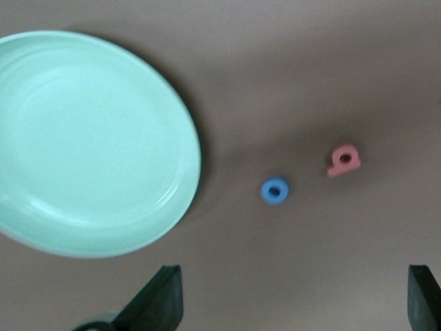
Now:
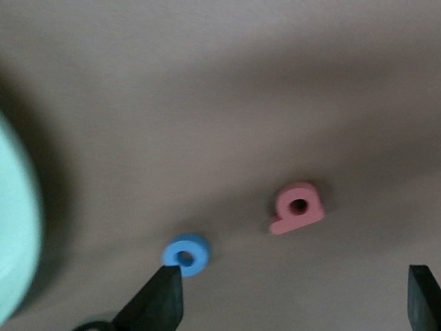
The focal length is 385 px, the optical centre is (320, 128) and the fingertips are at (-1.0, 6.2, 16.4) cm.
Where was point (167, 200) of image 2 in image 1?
[265, 152]
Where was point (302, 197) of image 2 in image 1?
[347, 153]
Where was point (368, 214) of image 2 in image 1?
[388, 164]
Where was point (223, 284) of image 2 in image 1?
[296, 210]
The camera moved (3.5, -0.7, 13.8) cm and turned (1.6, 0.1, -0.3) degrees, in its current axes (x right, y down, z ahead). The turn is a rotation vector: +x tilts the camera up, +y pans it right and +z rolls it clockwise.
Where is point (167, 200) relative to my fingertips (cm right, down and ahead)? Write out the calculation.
Same point in image 1: (265, 152)
Lens distortion: small
Without the rotation = (265, 152) rotated by (-1.6, -0.1, 0.3) degrees = (264, 163)
Parallax in x = 264 − 167 = 97 px
Pixels from centre = 264 − 320 = -56 px
Depth = (focal length × move right − pixels from centre × move ahead) ÷ parallax = (385 × 3.5 − (-56) × 13.8) ÷ 97 = (1347.5 − (-772.8)) ÷ 97 = 2120.3 ÷ 97 = 21.9 cm
Right of the camera = (x − centre x) × depth ÷ focal length = (167 − 320) × 21.9 ÷ 385 = -8.7 cm
Down from the camera = (y − centre y) × depth ÷ focal length = (200 − 128) × 21.9 ÷ 385 = 4.1 cm
Offset = (right, down, depth) − fingertips = (-8.7, 4.1, 21.9) − (-1.0, 6.2, 16.4) = (-7.7, -2.1, 5.5) cm
Would closing now pinch that exact spot? no
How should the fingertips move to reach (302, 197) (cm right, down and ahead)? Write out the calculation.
Same point in image 1: (347, 153)
Lens distortion: small
Without the rotation = (347, 153) rotated by (-1.6, -0.1, 0.3) degrees = (346, 164)
Parallax in x = 346 − 302 = 44 px
Pixels from centre = 346 − 320 = 26 px
Depth = (focal length × move right − pixels from centre × move ahead) ÷ parallax = (385 × 3.5 − 26 × 13.8) ÷ 44 = (1347.5 − 358.8) ÷ 44 = 988.7 ÷ 44 = 22.5 cm
Right of the camera = (x − centre x) × depth ÷ focal length = (302 − 320) × 22.5 ÷ 385 = -1.1 cm
Down from the camera = (y − centre y) × depth ÷ focal length = (197 − 128) × 22.5 ÷ 385 = 4.0 cm
Offset = (right, down, depth) − fingertips = (-1.1, 4.0, 22.5) − (-1.0, 6.2, 16.4) = (-0.1, -2.2, 6.1) cm
Would closing now pinch that exact spot? no
